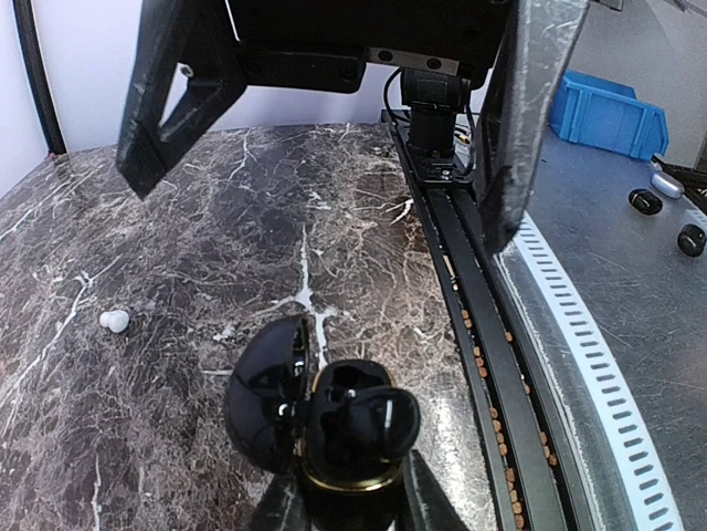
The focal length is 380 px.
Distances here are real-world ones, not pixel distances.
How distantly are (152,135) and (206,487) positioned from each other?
187 millimetres

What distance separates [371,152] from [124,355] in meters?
0.41

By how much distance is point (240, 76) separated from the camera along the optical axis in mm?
139

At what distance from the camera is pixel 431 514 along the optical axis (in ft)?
0.20

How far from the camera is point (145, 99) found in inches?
3.37

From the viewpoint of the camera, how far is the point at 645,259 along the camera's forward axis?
32.8 centimetres

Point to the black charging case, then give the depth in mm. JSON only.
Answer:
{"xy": [351, 430], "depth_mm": 65}

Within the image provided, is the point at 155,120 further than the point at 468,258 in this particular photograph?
No

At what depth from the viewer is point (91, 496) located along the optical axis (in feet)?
0.55

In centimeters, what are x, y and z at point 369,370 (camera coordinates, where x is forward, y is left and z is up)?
(10.5, -0.7, -2.9)

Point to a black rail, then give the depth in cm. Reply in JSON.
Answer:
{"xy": [487, 365], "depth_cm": 24.7}

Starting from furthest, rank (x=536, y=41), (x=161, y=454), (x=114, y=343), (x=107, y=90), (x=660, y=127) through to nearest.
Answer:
(x=107, y=90) → (x=660, y=127) → (x=114, y=343) → (x=161, y=454) → (x=536, y=41)

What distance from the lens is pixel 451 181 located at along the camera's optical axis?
1.434 feet

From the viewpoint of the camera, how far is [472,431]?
20.9cm

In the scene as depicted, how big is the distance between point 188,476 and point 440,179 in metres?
0.40

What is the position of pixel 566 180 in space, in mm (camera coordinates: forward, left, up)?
(458, -309, 120)

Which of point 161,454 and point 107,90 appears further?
point 107,90

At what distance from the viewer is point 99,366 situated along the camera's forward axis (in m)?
0.24

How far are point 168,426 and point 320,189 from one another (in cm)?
30.6
